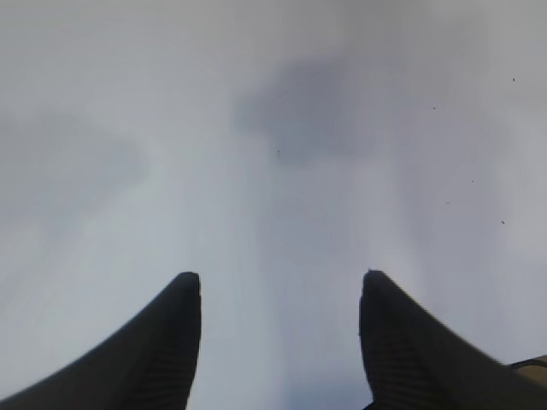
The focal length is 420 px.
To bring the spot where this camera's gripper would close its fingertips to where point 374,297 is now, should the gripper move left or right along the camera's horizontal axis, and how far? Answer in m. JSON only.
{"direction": "right", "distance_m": 0.022}

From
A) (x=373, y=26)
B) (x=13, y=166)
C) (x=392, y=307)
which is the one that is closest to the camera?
(x=392, y=307)

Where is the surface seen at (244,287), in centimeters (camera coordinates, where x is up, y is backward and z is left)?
(-6.5, -28.3, 1.9)

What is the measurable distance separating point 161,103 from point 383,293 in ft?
0.701

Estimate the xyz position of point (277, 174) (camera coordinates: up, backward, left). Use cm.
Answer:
(1.1, -28.4, -0.3)

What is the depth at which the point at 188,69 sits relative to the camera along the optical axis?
274 mm

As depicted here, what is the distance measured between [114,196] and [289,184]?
11.4 centimetres

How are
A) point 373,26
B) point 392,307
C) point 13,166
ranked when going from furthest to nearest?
point 373,26 → point 13,166 → point 392,307

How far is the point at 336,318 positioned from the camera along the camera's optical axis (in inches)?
11.49

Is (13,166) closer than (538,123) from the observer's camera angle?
Yes

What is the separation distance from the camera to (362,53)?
11.40 inches

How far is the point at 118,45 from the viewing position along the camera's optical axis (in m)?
0.268

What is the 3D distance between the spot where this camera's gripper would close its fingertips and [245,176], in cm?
16.7

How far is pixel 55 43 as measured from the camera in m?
0.263

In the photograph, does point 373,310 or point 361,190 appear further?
point 361,190

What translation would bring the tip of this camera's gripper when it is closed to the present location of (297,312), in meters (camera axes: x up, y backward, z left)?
(-0.051, -0.168, -0.014)

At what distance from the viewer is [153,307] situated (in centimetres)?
9.6

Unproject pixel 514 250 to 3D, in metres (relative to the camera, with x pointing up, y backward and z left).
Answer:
(-0.044, -0.310, -0.176)

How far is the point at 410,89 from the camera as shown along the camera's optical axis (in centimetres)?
29.5

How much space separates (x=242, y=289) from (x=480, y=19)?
0.252 meters

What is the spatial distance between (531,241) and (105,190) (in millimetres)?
301

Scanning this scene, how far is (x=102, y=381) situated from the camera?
69 millimetres

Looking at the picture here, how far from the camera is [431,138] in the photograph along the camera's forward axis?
298mm

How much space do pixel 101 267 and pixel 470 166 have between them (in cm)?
26.1

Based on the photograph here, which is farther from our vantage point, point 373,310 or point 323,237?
point 323,237

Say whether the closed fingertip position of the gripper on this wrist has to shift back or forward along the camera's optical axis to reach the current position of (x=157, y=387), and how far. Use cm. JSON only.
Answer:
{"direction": "back", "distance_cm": 3.8}
